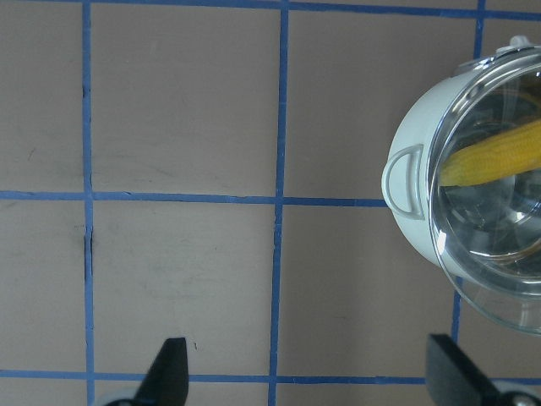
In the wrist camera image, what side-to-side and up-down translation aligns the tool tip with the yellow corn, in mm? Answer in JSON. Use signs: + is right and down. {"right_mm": 235, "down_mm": -85}
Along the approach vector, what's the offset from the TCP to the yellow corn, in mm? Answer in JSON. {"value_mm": 253}
